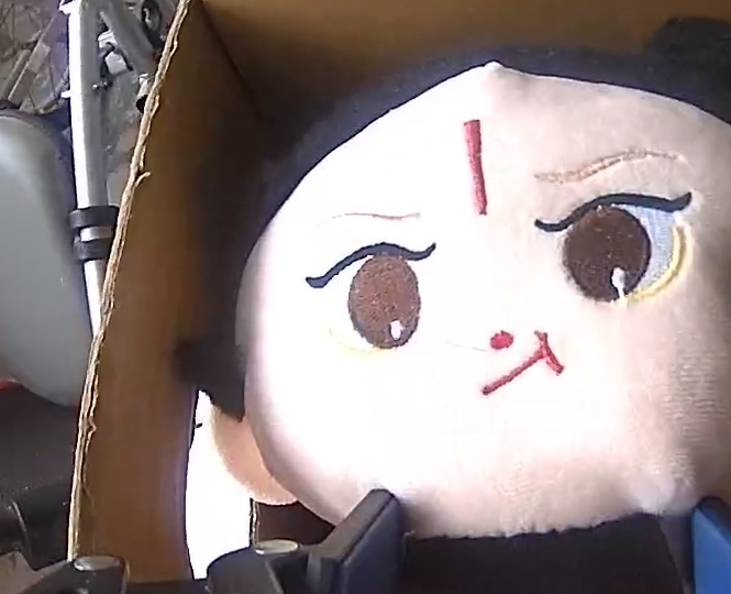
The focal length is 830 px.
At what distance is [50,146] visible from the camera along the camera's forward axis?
1.799 feet

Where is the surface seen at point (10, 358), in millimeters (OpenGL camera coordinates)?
(-293, -47, -626)

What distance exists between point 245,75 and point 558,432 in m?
0.186

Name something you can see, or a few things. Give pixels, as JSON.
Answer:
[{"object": "plush doll", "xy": [539, 321]}]

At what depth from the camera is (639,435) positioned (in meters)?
0.152

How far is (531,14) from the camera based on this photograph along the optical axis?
0.841 ft

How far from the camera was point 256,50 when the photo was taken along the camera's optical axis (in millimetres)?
279

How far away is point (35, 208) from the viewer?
1.809 feet

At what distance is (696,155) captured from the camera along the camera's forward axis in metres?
0.173

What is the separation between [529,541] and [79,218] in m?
0.450

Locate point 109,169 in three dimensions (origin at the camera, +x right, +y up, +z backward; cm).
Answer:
(-18.6, 8.9, -56.6)

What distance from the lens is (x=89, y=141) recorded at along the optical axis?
1.773 feet

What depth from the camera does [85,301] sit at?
0.571 meters
